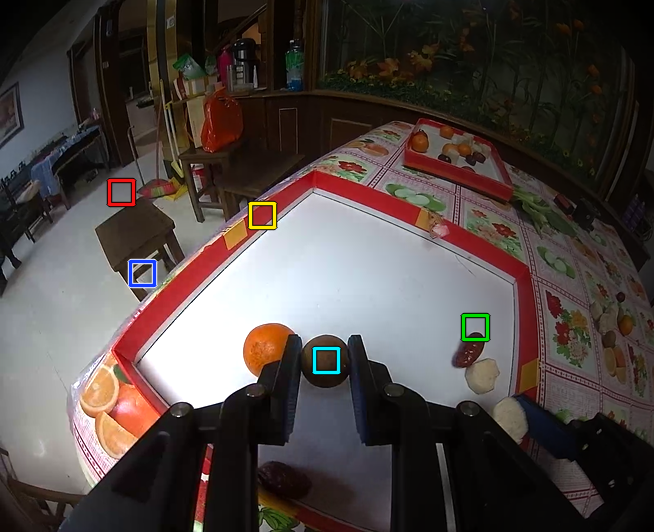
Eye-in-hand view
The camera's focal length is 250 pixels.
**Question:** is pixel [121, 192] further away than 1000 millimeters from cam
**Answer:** yes

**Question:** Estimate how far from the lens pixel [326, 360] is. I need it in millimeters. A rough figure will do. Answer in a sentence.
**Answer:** Pixel [326, 360] appears at a camera distance of 106 millimeters.

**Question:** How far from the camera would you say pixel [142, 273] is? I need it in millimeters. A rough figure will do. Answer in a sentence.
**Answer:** Pixel [142, 273] sits 1032 millimeters from the camera.

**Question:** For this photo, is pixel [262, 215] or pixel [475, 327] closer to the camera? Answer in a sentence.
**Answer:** Pixel [262, 215] and pixel [475, 327] differ in depth, and the closer of them is pixel [475, 327].

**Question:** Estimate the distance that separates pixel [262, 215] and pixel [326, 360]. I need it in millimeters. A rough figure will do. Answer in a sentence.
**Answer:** Taking depth into account, pixel [262, 215] and pixel [326, 360] are 158 millimeters apart.

